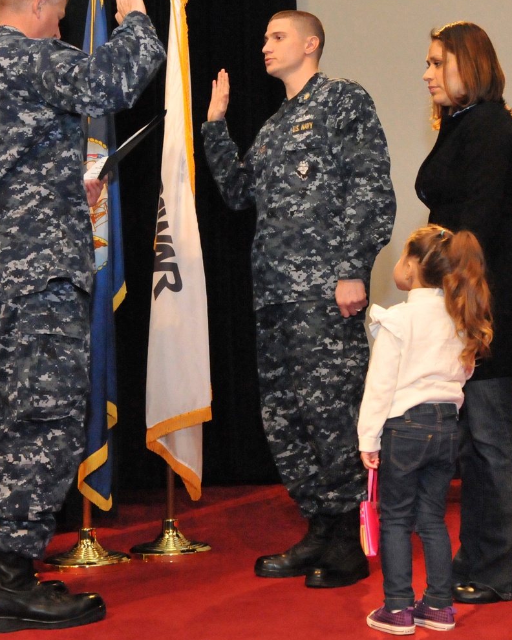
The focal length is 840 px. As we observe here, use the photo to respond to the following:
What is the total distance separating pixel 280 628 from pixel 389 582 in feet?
0.99

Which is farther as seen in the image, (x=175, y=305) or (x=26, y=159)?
(x=175, y=305)

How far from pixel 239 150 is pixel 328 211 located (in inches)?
85.9

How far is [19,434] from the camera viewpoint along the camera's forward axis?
220cm

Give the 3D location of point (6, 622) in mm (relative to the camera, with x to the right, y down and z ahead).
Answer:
(-637, 771, 2168)

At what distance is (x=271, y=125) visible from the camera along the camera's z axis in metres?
2.92

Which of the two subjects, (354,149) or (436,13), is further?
(436,13)

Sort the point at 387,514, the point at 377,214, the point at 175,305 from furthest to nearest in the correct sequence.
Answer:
the point at 175,305 > the point at 377,214 > the point at 387,514

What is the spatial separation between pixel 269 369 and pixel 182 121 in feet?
3.80

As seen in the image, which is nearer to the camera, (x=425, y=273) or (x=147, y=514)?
(x=425, y=273)

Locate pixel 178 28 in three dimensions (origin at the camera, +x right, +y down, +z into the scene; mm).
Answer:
(-318, -1191, 3396)

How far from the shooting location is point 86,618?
2.24 metres

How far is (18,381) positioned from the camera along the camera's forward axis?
2183 mm

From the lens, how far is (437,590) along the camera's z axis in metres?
2.12

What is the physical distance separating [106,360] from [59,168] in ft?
3.61

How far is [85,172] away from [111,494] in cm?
161

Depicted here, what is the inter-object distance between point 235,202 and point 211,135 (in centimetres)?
26

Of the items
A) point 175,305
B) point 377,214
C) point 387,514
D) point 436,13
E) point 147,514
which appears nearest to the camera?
point 387,514

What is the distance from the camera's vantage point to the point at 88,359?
2298 millimetres

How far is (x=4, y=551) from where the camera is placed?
85.4 inches

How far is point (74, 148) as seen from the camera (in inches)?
92.0

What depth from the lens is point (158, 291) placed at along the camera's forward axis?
3.31m

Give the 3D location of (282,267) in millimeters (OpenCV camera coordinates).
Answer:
(87, -169, 2732)
